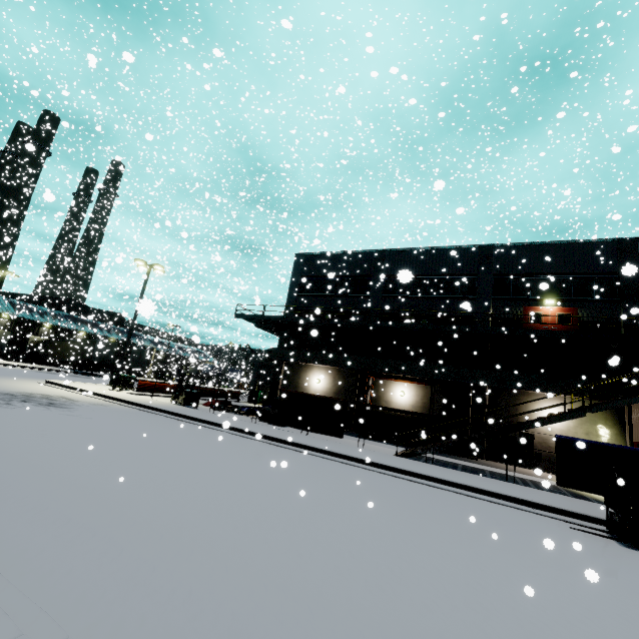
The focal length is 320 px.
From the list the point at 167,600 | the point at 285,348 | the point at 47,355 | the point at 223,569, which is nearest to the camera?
the point at 167,600

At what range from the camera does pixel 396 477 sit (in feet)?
38.2

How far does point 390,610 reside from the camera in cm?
402

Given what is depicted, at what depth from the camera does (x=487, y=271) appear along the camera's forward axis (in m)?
23.4

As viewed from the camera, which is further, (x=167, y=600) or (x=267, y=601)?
(x=267, y=601)

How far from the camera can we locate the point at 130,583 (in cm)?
373

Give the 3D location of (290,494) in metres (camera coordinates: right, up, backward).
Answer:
(-0.69, -4.29, -7.84)

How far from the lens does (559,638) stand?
4.01 metres

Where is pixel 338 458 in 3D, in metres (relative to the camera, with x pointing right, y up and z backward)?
(0.76, -5.66, -13.03)

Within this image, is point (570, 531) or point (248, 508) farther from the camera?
point (570, 531)

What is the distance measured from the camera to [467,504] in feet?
31.5

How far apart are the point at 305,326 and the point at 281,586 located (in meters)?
24.3

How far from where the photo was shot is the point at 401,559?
17.8 feet

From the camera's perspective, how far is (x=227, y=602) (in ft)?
12.0

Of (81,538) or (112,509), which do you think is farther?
(112,509)

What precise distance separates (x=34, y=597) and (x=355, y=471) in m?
9.68

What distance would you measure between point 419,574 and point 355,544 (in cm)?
115

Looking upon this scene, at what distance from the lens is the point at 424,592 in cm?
454

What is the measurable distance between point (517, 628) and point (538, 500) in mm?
8064

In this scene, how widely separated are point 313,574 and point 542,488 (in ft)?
45.4

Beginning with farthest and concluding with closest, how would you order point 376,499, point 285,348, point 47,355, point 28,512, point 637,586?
1. point 47,355
2. point 285,348
3. point 376,499
4. point 637,586
5. point 28,512

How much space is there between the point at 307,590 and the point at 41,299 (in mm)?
59800

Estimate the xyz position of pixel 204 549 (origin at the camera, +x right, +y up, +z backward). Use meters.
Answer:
(-1.68, -3.38, -4.71)
